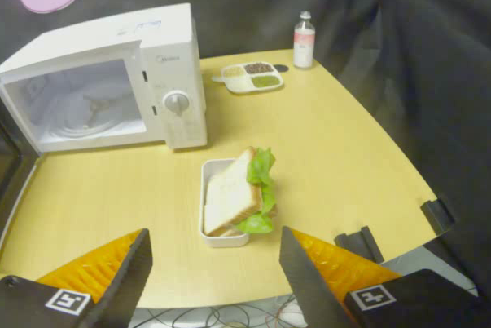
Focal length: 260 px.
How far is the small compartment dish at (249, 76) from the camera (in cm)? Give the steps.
Real size ≈ 16.9 cm
Opposite edges: (221, 79), (280, 74)
Size in the image = sqrt((280 - 221)^2 + (79 - 74)^2) = 59 px
Depth = focal length * real size / size in the image = 260 * 16.9 / 59 = 74.5 cm
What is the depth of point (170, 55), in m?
0.382
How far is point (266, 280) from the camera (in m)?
0.295
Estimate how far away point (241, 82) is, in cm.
69.4
